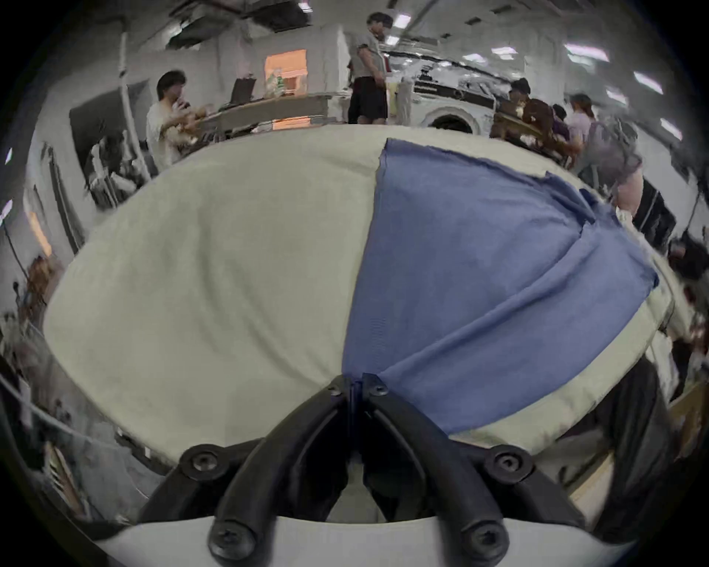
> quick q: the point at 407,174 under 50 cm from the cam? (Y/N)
Y
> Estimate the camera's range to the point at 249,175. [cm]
28.2 cm
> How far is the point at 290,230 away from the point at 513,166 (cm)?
58.6 cm
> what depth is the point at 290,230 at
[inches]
7.2 in
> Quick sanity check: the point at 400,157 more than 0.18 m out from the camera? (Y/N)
Y
